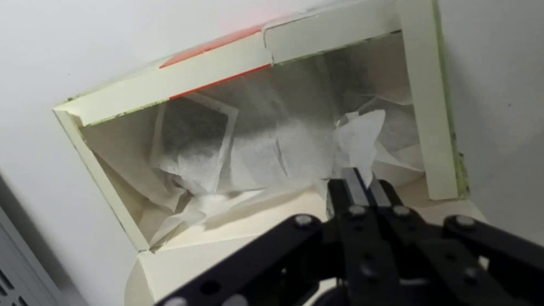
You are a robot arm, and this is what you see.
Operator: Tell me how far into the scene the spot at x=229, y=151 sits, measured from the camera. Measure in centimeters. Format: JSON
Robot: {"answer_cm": 30.5}
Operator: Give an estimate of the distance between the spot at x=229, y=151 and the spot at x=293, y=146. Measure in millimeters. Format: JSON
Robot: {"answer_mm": 50}
